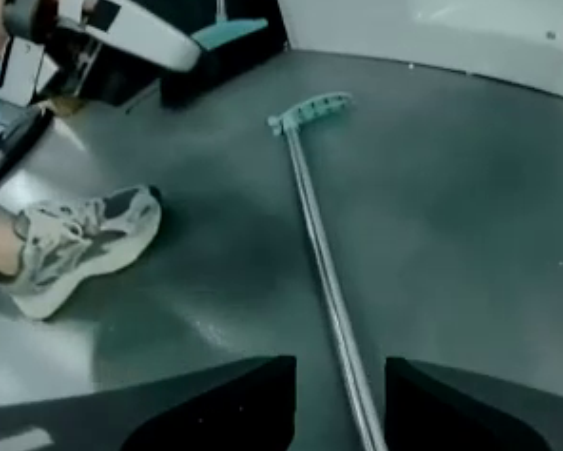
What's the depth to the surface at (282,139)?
Estimated at 0.401 m.
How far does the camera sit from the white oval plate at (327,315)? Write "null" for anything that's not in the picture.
null
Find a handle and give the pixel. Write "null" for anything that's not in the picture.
(335,295)
